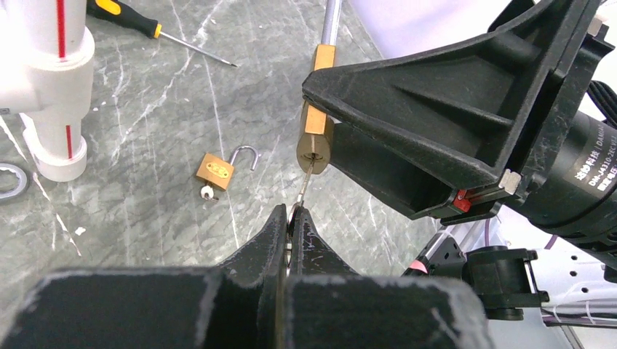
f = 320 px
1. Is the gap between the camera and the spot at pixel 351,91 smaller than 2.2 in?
no
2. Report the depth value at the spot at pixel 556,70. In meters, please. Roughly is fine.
roughly 0.12 m
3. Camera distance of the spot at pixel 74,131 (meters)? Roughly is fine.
roughly 0.21 m
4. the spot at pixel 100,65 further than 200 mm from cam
yes
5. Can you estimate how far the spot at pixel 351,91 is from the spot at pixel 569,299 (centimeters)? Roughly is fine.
roughly 39 cm
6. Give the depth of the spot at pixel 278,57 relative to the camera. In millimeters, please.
roughly 479 mm
